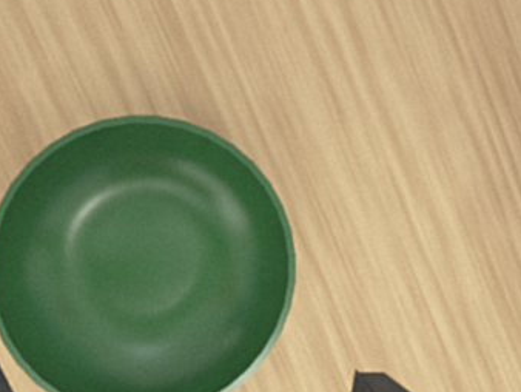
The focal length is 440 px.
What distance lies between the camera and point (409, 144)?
0.230m

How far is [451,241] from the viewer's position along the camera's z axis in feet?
0.775

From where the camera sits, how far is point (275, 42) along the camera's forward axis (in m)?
0.212

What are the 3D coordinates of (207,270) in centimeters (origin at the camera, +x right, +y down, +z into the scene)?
(-2.6, 3.5, 20.0)

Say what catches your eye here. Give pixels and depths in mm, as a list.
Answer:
- bowl (139,268): 192 mm

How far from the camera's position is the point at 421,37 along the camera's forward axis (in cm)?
23.0

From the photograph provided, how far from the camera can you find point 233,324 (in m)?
0.194

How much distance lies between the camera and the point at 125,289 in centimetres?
19.0

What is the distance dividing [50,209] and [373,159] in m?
0.153

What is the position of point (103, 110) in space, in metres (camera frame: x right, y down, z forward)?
(-0.072, -0.039, 0.191)

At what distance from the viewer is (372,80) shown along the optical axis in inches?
8.83

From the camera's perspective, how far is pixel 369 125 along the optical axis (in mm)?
224
